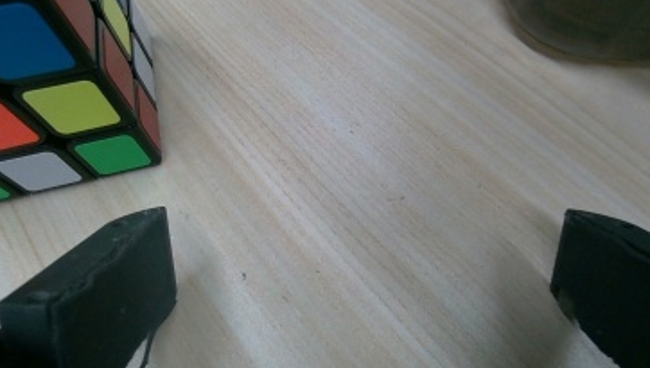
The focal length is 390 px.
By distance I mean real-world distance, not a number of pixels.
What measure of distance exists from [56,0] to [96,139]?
35mm

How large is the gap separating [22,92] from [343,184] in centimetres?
7.6

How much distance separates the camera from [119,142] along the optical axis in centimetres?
10.0

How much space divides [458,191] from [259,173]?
56 millimetres

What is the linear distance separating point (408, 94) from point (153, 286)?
0.093 m

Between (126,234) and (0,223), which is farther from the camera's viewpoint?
(0,223)

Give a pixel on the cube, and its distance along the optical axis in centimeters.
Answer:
(35, 96), 8.2 centimeters

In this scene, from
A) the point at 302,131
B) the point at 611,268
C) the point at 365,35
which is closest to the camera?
the point at 611,268

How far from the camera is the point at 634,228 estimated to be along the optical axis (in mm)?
71

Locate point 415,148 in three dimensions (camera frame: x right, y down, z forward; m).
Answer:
(0.027, -0.011, 0.116)

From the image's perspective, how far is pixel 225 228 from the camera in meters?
0.104

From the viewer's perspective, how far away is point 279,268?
98 millimetres

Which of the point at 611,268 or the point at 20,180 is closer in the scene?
the point at 611,268

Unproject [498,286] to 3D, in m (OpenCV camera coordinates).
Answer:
(0.043, 0.025, 0.096)

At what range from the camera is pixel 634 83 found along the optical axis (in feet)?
0.417

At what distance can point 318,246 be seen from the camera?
0.101 metres

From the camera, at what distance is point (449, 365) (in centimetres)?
8.7

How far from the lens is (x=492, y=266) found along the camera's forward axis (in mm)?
98
